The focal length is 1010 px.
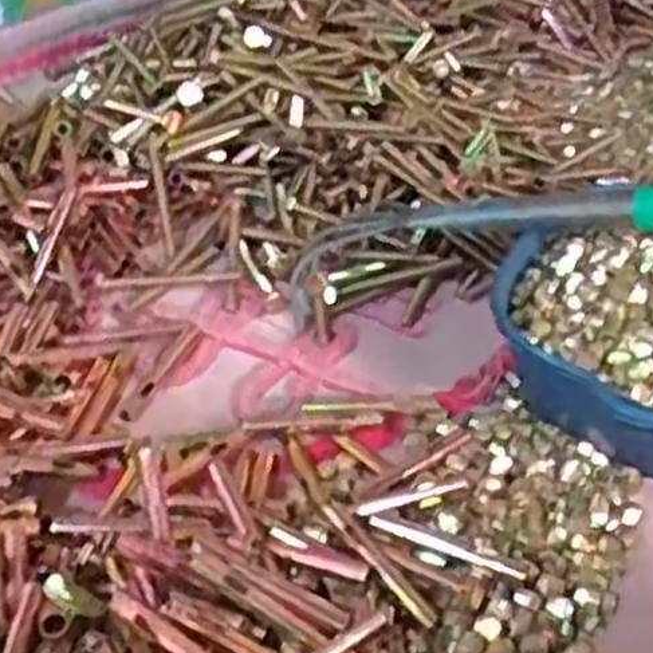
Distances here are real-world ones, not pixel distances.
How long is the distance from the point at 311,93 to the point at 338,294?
0.614ft

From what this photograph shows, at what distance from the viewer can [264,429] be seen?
62.5 cm

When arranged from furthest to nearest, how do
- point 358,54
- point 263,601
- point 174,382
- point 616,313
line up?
point 358,54 > point 174,382 > point 616,313 > point 263,601

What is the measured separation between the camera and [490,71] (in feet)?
3.180

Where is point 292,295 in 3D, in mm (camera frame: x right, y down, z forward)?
(-23, -22, 731)

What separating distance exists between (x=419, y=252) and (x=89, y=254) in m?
0.239

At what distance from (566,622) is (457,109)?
1.579ft

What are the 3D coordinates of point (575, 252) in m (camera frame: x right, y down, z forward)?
(0.159, -0.047, 0.632)

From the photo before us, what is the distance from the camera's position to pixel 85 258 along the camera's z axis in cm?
74.8

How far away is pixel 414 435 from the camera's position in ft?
2.024

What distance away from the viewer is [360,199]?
2.609 ft

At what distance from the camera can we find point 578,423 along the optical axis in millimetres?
591

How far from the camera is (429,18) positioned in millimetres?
1037

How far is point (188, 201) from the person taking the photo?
856 mm

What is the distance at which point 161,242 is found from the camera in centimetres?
79.1

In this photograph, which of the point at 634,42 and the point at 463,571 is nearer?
the point at 463,571

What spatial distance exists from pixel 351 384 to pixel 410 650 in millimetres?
218

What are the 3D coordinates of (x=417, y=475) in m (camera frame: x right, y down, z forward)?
(0.053, 0.085, 0.578)

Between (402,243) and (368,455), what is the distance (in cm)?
19.8

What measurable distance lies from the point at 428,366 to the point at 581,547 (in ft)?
0.607

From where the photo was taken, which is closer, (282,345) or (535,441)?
(535,441)

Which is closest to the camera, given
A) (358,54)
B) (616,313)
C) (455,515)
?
(455,515)

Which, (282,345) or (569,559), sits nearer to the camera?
(569,559)
